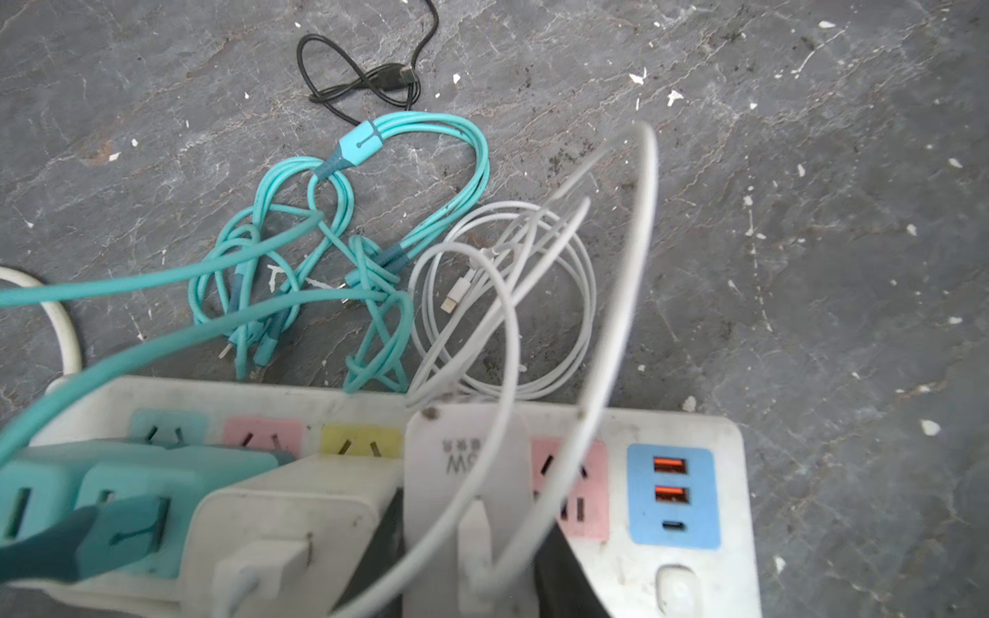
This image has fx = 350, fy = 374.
The span of the blue USB block located at x=675, y=518 from edge to edge is 3 cm.
Along the camera's viewing axis, the white power strip located at x=667, y=563 is 12 cm out.
